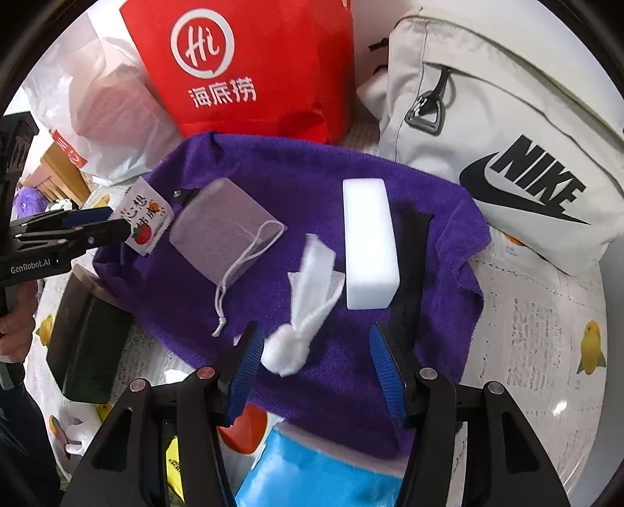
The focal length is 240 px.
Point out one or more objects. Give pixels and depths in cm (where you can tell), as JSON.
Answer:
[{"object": "white foam block", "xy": [369, 242], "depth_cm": 13.6}, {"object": "beige Nike backpack", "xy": [507, 148], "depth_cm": 12.5}, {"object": "small white printed packet", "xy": [146, 218], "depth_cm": 20.9}, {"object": "dark box", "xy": [85, 335]}, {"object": "black strap", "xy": [413, 265], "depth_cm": 18.0}, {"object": "red bag", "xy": [242, 66], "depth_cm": 15.6}]

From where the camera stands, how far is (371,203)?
148 millimetres

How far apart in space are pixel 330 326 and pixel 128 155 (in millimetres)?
359

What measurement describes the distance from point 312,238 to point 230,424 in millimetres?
156

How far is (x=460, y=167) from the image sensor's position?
0.161m

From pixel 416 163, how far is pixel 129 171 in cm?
38.5

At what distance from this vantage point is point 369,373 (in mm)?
149

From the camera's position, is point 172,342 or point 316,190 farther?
point 316,190

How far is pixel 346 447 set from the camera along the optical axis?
98 millimetres

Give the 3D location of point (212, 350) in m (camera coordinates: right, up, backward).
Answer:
(-0.078, -0.063, -0.159)

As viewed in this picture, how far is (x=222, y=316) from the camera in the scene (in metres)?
0.173

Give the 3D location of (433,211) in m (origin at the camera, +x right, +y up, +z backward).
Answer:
(0.101, 0.046, -0.187)

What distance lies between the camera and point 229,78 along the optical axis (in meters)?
0.171

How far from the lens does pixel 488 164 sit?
142 millimetres

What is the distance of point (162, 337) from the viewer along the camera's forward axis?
14.1cm

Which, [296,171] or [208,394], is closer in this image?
[208,394]

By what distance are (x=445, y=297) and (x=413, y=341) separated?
39 millimetres
